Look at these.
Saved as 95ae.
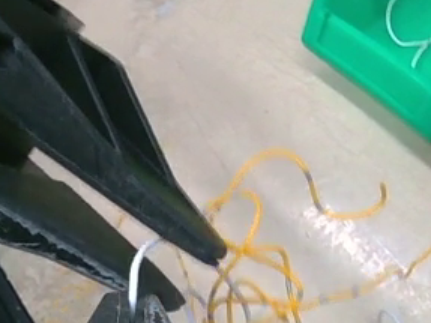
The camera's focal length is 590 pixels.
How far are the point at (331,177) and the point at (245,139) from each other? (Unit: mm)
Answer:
approximately 73 millimetres
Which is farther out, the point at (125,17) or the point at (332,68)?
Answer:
the point at (125,17)
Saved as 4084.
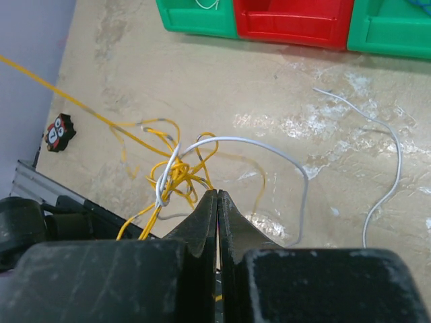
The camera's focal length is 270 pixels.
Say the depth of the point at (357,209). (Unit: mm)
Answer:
approximately 250 millimetres
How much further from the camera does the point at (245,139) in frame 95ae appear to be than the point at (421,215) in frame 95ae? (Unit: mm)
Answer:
approximately 76 millimetres
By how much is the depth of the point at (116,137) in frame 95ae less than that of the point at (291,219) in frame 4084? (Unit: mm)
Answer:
113 millimetres
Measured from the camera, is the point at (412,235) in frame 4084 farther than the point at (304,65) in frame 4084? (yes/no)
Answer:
no
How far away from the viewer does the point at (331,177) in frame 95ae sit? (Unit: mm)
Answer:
approximately 398 millimetres
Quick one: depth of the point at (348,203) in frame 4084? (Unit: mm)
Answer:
approximately 255 millimetres
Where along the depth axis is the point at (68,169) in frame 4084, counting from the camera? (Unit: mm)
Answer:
approximately 496 millimetres
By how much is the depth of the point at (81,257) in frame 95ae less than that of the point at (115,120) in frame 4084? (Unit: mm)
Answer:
286 millimetres
